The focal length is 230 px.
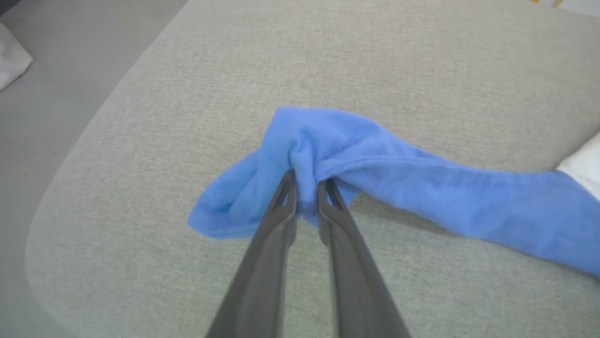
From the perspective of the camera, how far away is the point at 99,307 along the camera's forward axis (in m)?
0.163

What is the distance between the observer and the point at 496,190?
15.2cm

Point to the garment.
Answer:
[421,174]

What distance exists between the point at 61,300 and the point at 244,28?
309mm

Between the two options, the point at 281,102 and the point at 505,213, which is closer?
the point at 505,213

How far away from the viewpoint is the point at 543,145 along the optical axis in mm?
176

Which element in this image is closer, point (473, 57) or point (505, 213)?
point (505, 213)

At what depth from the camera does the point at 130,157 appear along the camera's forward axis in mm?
208

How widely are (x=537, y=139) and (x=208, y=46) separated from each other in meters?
0.332

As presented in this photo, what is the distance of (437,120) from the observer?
19.2cm

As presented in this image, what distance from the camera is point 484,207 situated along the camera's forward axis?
0.151 m

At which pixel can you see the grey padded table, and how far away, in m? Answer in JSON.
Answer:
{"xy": [375, 57], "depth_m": 0.230}

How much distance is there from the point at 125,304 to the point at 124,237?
4.9 centimetres

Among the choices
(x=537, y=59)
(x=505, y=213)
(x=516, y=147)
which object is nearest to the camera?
(x=505, y=213)

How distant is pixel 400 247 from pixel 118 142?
0.262 metres

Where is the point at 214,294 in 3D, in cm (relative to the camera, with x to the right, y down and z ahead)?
(-5.8, 9.3, 15.9)

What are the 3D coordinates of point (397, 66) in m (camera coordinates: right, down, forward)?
(0.096, -0.092, 0.222)

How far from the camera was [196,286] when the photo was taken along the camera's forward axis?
0.162 m

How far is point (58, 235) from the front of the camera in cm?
18.4
